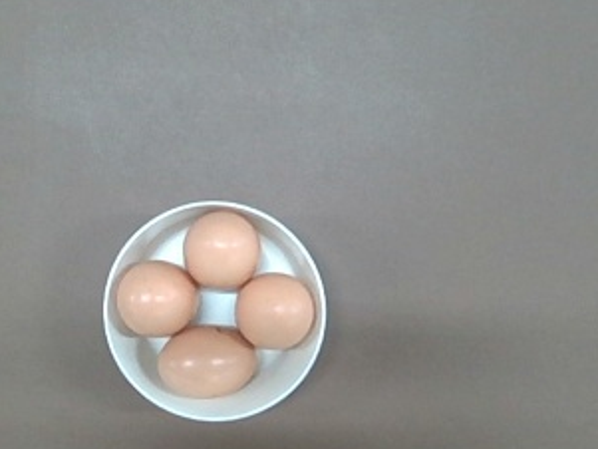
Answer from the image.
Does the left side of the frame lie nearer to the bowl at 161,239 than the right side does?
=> Yes.
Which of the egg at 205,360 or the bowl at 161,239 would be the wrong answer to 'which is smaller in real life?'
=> The bowl.
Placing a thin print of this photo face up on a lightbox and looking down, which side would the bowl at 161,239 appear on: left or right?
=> Left.
